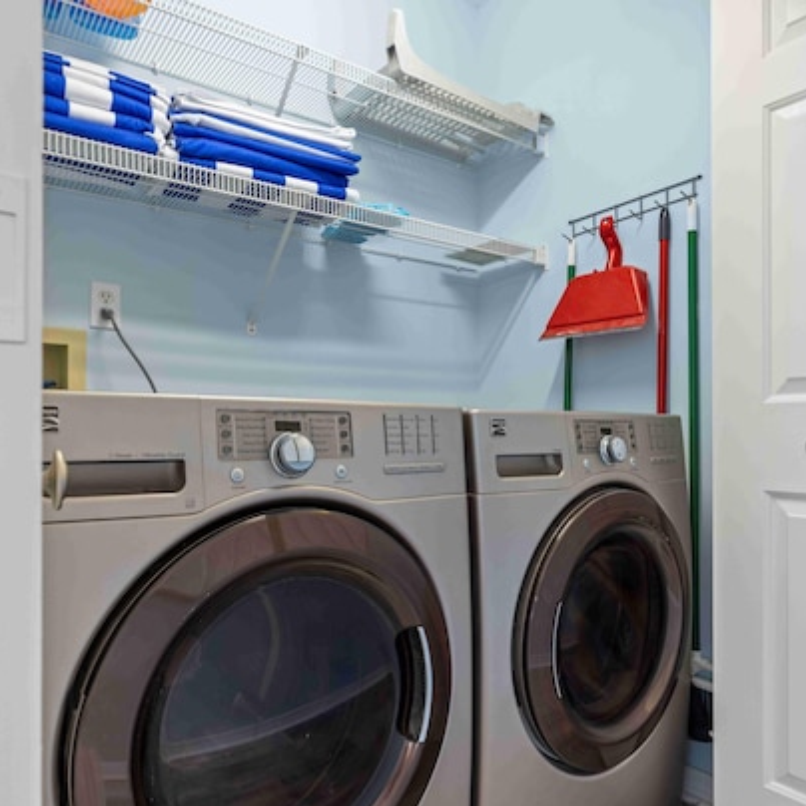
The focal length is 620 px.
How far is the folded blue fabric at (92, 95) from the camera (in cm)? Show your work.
Endpoints: (43, 83), (154, 111)
Physical size ≈ 24.0 cm
Size in pixels = √((154 - 43)² + (111 - 83)²) = 114 px
Depth = focal length · physical size / size in pixels = 620 · 24.0 / 114 = 130.5 cm
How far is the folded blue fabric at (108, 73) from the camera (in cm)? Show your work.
Endpoints: (43, 60), (158, 89)
Physical size ≈ 24.8 cm
Size in pixels = √((158 - 43)² + (89 - 60)²) = 119 px
Depth = focal length · physical size / size in pixels = 620 · 24.8 / 119 = 129.2 cm
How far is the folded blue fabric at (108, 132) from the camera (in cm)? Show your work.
Endpoints: (43, 119), (158, 146)
Physical size ≈ 24.7 cm
Size in pixels = √((158 - 43)² + (146 - 119)²) = 118 px
Depth = focal length · physical size / size in pixels = 620 · 24.7 / 118 = 129.8 cm
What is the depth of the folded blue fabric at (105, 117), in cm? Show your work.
Endpoints: (43, 102), (153, 131)
Physical size ≈ 23.4 cm
Size in pixels = √((153 - 43)² + (131 - 102)²) = 114 px
Depth = focal length · physical size / size in pixels = 620 · 23.4 / 114 = 127.3 cm
